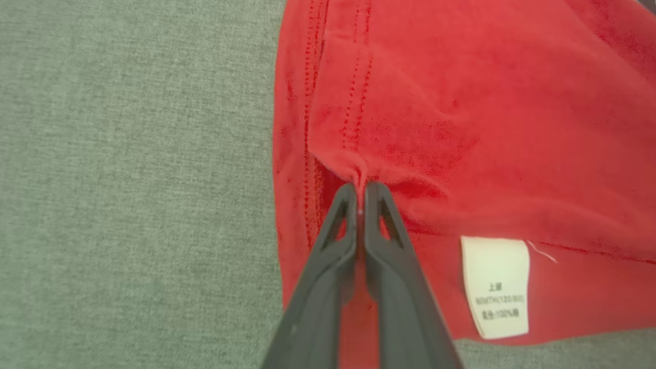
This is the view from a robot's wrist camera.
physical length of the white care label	36 mm
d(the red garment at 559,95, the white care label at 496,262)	77 mm
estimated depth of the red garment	149 mm
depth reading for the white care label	134 mm
